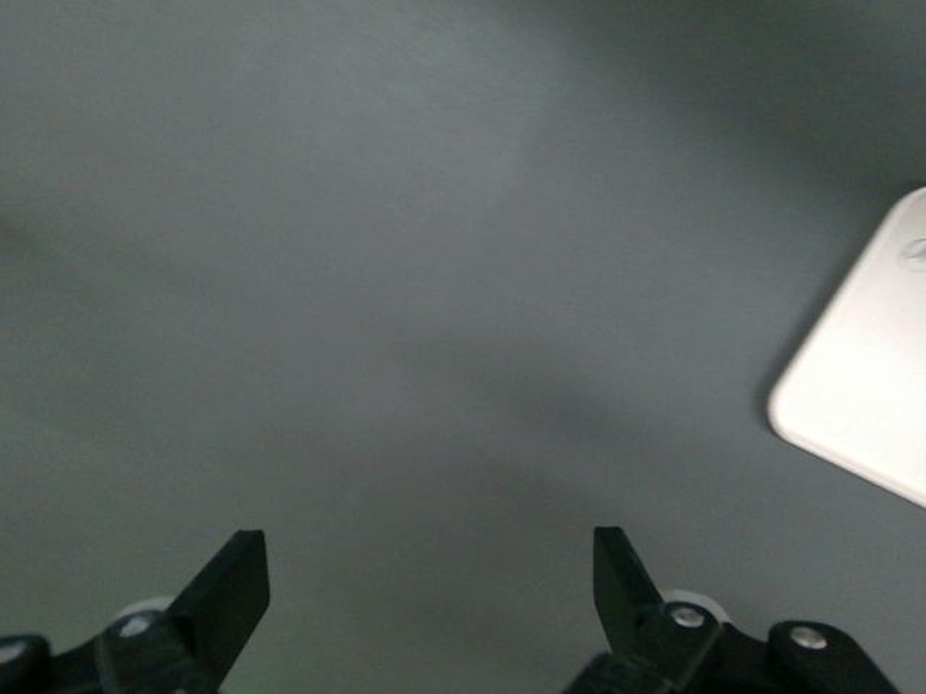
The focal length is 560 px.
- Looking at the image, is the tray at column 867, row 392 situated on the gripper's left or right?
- right
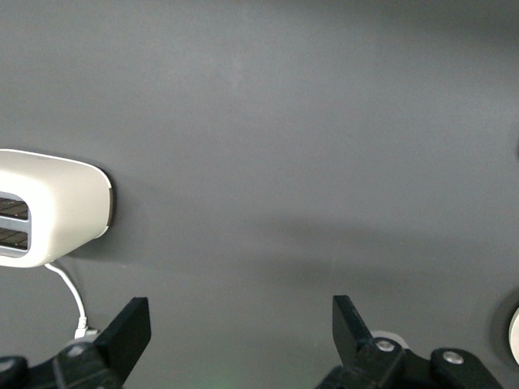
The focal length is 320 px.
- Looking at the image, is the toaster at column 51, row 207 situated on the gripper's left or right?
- left
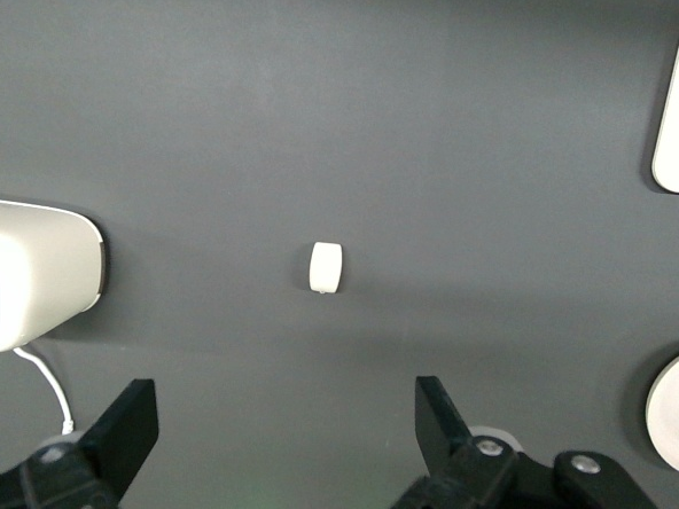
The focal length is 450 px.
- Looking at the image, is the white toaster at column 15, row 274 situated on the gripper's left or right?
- left
